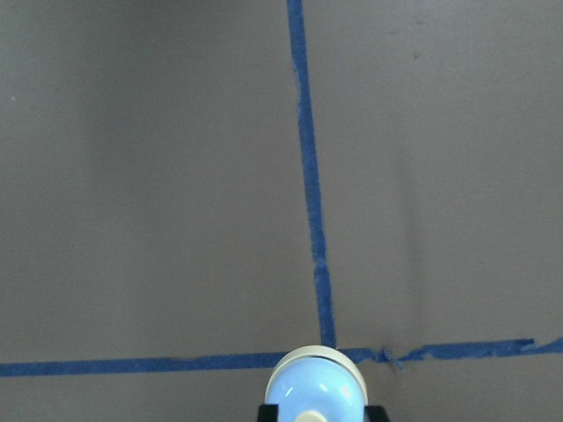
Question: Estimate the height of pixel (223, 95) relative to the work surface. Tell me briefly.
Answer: Measured up from the work surface, pixel (223, 95) is at 0.0 centimetres.

